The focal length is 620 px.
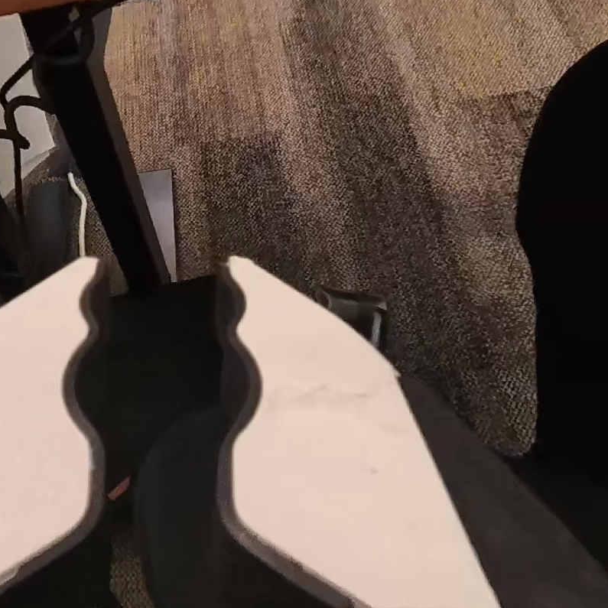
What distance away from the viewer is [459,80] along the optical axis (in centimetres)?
129.6

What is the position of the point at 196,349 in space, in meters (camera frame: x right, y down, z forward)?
(-0.136, 0.057, 0.744)

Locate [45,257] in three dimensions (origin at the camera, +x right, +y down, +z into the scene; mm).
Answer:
(-466, -85, 1035)

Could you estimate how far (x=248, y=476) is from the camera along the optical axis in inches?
3.02

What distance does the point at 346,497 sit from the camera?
77mm

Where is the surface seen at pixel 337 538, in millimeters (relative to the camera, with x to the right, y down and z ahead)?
(3, 26, 72)

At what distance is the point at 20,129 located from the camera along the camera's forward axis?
101.6 cm

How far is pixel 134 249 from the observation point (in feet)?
2.709

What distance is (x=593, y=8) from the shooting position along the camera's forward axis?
1397mm

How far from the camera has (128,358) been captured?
0.741 meters

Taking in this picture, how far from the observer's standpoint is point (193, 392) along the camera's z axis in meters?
0.722

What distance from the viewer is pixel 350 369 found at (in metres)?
0.098
